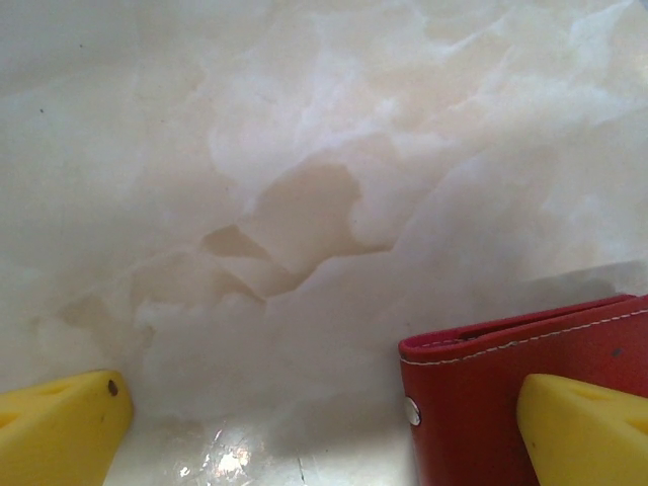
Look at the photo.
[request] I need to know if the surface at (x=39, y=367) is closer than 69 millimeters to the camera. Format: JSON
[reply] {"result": false}
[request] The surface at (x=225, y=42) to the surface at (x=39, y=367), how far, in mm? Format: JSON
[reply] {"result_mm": 86}
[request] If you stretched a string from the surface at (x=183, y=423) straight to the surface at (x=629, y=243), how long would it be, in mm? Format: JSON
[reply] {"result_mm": 130}
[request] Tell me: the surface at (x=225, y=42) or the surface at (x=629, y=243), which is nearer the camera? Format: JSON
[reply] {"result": "surface at (x=225, y=42)"}
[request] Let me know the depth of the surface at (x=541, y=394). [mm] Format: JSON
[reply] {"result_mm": 85}
